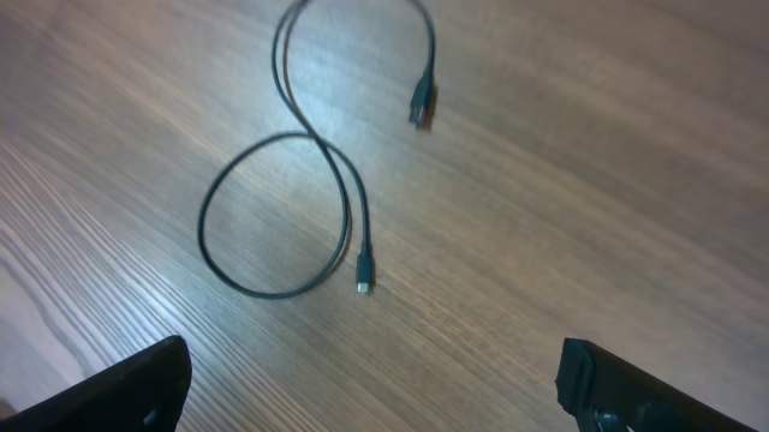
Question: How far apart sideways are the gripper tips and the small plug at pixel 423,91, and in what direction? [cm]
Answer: It comes to 3.3 centimeters to the right.

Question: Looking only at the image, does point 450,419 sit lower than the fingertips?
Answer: Yes.

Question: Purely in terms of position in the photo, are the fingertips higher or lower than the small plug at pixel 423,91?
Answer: The fingertips are lower in the photo.

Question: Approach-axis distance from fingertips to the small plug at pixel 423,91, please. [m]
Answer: 0.261 meters.

